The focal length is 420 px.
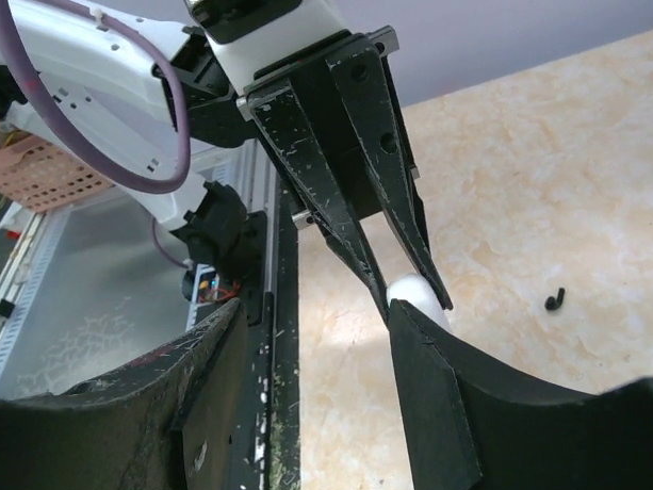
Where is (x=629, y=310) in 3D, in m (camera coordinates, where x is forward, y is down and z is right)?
(0.413, 0.066, 0.306)

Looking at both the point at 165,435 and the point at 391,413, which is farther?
the point at 391,413

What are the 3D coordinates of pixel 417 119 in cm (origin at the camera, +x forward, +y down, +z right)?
(68.7, -20.6, 14.9)

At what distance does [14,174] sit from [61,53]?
633 millimetres

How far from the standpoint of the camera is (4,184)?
83.2cm

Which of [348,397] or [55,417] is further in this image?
[348,397]

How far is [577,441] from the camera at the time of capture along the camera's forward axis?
0.150 feet

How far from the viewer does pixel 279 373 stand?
1.682 ft

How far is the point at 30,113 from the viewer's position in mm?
403

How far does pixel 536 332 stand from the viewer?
43.1 centimetres

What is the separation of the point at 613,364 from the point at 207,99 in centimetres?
42.9

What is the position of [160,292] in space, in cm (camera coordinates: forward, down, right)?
(65.1, 7.4, -25.9)

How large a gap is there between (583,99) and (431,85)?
0.247m

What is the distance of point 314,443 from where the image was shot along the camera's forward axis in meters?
0.444

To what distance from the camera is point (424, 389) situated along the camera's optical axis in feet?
0.319

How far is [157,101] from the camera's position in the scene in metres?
0.318

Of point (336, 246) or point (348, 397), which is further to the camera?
point (348, 397)

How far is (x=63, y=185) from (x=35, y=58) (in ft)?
1.950

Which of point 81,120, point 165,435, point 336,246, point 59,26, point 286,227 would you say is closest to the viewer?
point 165,435

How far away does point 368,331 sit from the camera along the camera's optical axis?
499mm

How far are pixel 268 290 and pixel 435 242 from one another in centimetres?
23.5

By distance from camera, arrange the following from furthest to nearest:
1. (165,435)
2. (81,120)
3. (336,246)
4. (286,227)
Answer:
1. (286,227)
2. (81,120)
3. (336,246)
4. (165,435)

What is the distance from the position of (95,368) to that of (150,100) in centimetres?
45.3
